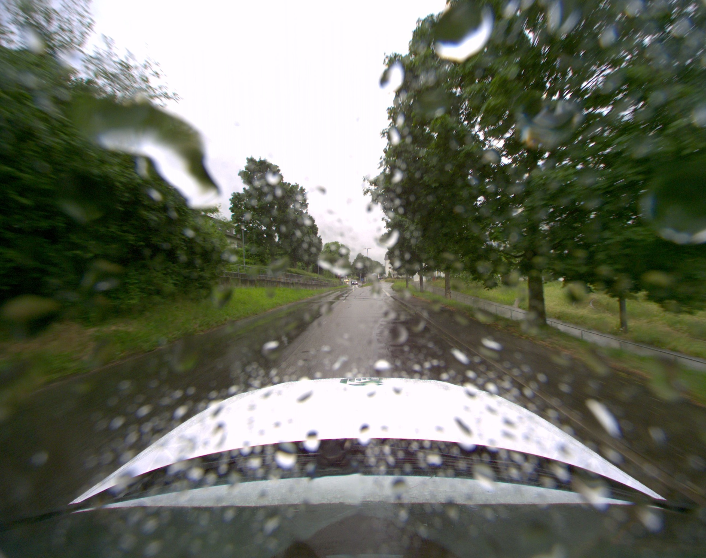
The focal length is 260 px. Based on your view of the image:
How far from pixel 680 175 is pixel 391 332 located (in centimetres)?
584

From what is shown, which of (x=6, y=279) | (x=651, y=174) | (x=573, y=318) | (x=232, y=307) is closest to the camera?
(x=651, y=174)

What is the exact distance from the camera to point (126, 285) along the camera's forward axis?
6.99 meters

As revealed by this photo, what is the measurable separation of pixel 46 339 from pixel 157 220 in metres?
3.48

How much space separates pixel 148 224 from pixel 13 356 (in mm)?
4572

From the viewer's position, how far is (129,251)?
7.84 metres

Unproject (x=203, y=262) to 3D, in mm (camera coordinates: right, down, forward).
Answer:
(-6342, -590, 10827)

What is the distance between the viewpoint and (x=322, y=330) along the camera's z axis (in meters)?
7.75

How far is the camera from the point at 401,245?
82.3 ft

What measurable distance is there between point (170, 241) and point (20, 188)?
388 cm

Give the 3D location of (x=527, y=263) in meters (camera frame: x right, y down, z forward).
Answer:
(4.39, -0.34, 6.85)

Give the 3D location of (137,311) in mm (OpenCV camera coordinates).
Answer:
(-6118, 927, 7319)

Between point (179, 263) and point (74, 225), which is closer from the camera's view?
point (74, 225)

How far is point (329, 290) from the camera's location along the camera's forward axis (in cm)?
3677

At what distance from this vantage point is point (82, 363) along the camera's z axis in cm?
474

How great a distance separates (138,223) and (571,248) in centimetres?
1015

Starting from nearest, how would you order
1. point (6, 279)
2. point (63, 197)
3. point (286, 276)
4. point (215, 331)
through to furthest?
point (6, 279)
point (63, 197)
point (215, 331)
point (286, 276)

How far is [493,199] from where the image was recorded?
6354 millimetres

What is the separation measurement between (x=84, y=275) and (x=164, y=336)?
2.22m

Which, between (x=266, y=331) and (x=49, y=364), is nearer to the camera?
(x=49, y=364)

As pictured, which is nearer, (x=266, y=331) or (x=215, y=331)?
(x=266, y=331)

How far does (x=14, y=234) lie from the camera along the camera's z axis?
444cm

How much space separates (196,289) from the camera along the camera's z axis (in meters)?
9.88
